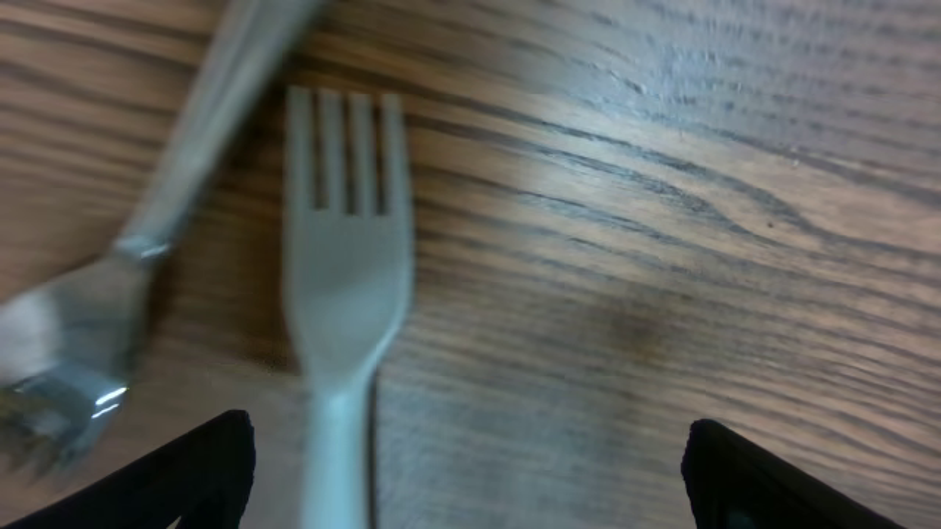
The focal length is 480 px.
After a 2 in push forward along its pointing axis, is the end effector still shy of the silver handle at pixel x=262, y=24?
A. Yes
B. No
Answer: B. No
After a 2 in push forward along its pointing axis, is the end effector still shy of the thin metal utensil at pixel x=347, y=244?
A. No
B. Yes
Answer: A. No
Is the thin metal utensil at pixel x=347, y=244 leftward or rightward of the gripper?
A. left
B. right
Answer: A. left
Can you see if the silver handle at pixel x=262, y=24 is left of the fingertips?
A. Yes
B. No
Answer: A. Yes
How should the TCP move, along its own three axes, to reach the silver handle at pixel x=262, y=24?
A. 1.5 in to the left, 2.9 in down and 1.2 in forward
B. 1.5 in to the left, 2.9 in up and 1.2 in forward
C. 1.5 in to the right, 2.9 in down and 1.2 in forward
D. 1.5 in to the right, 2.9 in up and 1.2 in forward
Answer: B. 1.5 in to the left, 2.9 in up and 1.2 in forward
